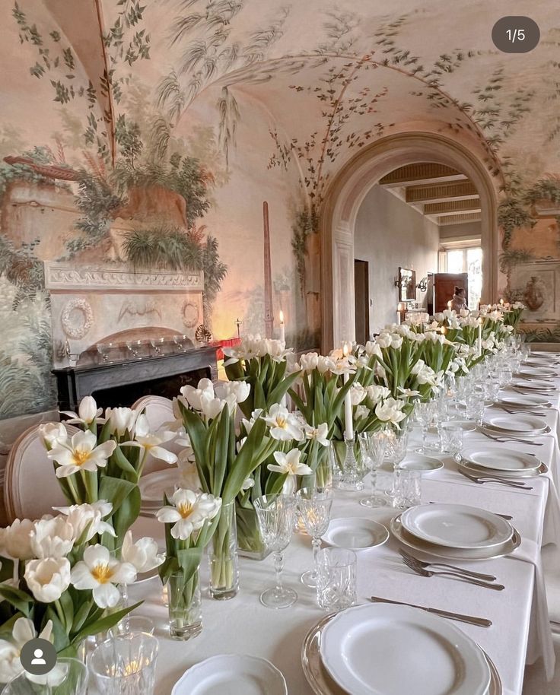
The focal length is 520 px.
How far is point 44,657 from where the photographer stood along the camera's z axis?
0.63 metres

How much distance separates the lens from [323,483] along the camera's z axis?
1.77m

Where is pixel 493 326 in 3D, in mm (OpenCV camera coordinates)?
(1890, -185, 4562)

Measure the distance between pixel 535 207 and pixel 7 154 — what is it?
6.15 m

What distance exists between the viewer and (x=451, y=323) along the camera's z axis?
3504mm

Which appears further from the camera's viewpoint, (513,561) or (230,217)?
(230,217)

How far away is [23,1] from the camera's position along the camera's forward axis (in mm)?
3676

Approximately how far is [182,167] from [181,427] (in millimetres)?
4670

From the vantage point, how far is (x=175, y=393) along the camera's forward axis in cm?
541

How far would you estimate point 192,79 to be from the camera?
16.3 feet

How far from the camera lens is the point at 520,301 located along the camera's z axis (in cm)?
702

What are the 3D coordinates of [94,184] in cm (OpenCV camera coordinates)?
(-156, -137, 433)

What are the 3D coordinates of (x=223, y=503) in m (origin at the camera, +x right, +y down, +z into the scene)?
(-0.13, 0.35, 1.17)

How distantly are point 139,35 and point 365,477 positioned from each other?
13.3 feet

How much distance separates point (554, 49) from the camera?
17.1ft

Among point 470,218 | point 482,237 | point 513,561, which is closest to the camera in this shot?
point 513,561

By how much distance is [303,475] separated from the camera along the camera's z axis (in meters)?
1.57

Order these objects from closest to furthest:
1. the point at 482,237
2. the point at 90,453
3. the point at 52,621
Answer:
the point at 52,621 → the point at 90,453 → the point at 482,237

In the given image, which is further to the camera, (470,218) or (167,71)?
(470,218)

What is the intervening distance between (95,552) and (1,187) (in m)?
3.59

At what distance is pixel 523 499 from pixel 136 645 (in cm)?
139

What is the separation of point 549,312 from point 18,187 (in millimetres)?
6447

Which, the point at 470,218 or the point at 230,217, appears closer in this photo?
the point at 230,217
